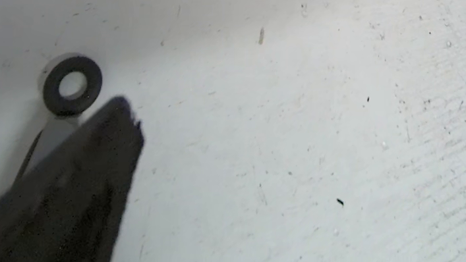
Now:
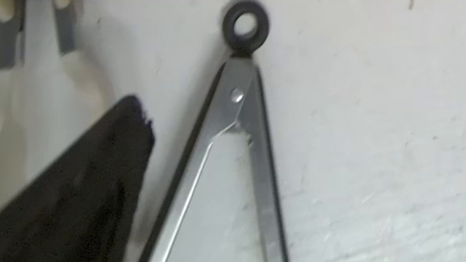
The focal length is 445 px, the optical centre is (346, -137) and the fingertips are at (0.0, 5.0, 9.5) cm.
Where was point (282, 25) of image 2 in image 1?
[117, 79]
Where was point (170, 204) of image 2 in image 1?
out of view
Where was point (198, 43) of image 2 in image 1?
[12, 113]
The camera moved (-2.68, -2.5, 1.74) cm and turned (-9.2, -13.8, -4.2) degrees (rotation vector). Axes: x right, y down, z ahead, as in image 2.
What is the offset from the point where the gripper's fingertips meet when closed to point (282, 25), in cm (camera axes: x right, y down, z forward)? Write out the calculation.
Same point in image 1: (117, 79)
Lens distortion: small
With the camera's turn undone = (117, 79) rotated by (9.2, 13.8, 4.2) degrees = (238, -29)
Parallax in y = -29 - 25 = -54 px
Pixels from centre = -29 - (-137) = 108 px
Depth = (focal length × move down - pixels from centre × move ahead) / parallax = (445 × (-2.5) - 108 × 1.74) / (-54) = (-1112.5 - 187.92) / (-54) = -1300.42 / (-54) = 24.1 cm
Right of the camera ≈ -3.5 cm
Down from the camera ≈ 8.2 cm
From the fingertips = (right, down, depth) - fingertips = (-3.5, 8.2, 24.1) - (0.0, 5.0, 9.5) = (-3.5, 3.2, 14.6) cm
Would the fingertips close on that exact spot? no
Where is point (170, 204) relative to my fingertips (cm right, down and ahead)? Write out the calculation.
Same point in image 1: out of view, so can't triangulate
Depth by eye ≈ 19.2 cm
Right of the camera ≈ -7.6 cm
Down from the camera ≈ 13.8 cm
From the fingertips = (right, down, depth) - fingertips = (-7.6, 13.8, 19.2) - (0.0, 5.0, 9.5) = (-7.6, 8.8, 9.7) cm
Would the fingertips close on that exact spot? no
